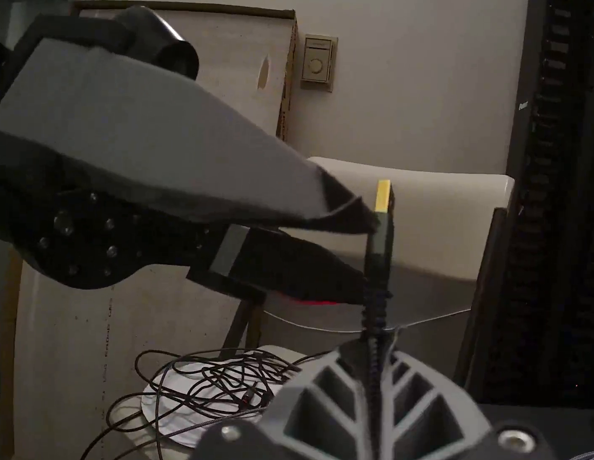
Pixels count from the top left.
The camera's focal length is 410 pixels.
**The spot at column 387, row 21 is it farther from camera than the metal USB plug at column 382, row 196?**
Yes.

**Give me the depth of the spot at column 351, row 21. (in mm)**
1045 mm.

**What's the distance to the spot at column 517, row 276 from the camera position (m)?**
0.949 m.

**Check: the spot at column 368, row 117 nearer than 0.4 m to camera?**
No.

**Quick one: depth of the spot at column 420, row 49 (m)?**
1.026 m.

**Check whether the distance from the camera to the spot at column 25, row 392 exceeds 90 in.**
No.

